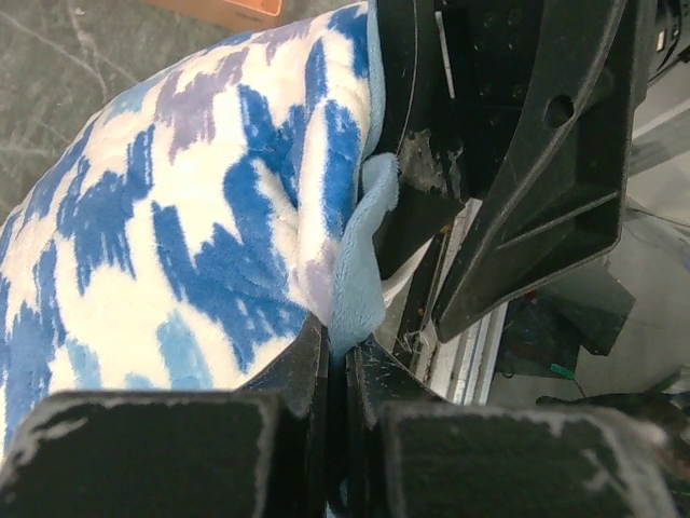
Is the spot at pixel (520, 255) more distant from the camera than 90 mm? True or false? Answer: true
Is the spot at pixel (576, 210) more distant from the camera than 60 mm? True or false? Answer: true
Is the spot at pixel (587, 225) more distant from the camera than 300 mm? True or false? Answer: false
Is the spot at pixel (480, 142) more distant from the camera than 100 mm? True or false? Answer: true
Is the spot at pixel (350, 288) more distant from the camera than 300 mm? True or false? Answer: false
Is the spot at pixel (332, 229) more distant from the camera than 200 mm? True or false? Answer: false
